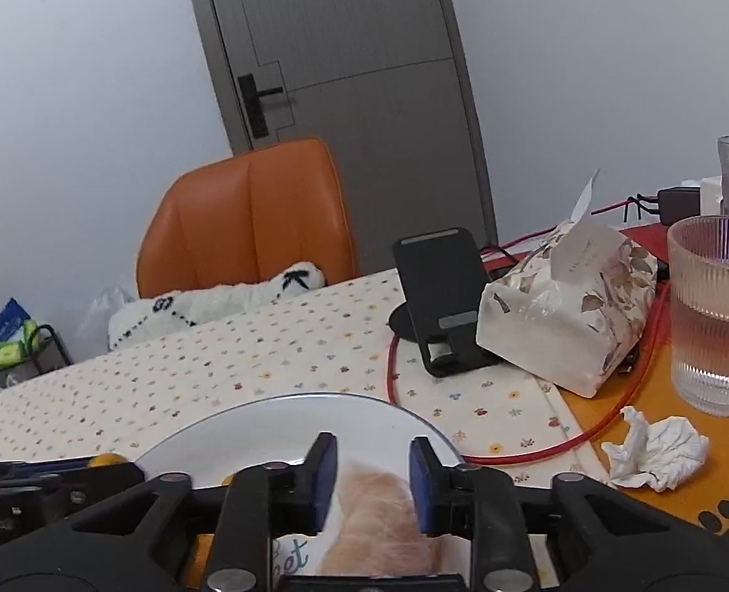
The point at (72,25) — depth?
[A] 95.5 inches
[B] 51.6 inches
B
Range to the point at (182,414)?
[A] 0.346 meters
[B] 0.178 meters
A
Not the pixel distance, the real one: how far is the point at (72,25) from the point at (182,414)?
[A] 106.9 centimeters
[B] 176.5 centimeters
B
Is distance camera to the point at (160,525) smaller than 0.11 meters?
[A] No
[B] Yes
B
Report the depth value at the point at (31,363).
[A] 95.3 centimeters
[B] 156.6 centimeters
B
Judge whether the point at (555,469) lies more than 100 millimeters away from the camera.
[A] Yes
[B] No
A
